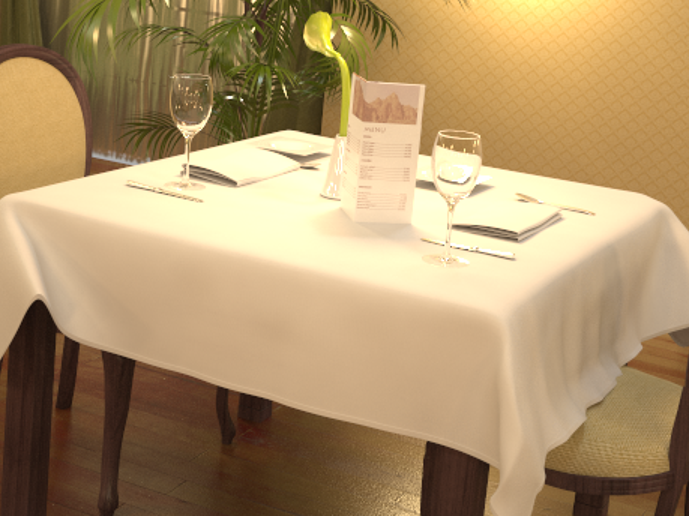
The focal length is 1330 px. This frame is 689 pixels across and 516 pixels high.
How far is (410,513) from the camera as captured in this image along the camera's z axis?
3.10 meters

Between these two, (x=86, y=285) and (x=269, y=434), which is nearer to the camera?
(x=86, y=285)

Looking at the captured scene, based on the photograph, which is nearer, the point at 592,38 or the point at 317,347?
the point at 317,347

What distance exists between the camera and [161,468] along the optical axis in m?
3.21

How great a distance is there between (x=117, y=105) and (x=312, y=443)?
11.1 ft

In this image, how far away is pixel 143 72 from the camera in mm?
6331

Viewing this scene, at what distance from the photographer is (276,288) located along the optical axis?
2.27 metres

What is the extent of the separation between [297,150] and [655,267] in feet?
2.79

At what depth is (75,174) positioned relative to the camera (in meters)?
3.29

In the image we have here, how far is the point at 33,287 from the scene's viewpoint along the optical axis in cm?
236

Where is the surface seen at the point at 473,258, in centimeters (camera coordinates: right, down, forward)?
(23, 0, 239)

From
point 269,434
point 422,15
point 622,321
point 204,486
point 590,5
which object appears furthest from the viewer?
point 422,15

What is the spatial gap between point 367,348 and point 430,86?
3.39 metres

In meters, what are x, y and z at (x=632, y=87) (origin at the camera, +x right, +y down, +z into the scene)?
(1.11, -0.66, 5.10)

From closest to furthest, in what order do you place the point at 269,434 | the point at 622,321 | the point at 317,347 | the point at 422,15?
1. the point at 317,347
2. the point at 622,321
3. the point at 269,434
4. the point at 422,15

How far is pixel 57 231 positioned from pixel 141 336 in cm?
26

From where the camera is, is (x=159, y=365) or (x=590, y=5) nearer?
(x=159, y=365)

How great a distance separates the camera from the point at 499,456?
208cm

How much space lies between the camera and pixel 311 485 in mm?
3201

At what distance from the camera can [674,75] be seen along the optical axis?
16.4ft

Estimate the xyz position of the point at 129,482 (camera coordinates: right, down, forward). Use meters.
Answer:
(-0.49, 0.51, 3.13)

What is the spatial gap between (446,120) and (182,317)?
3.26 meters

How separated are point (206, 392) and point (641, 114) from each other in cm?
227
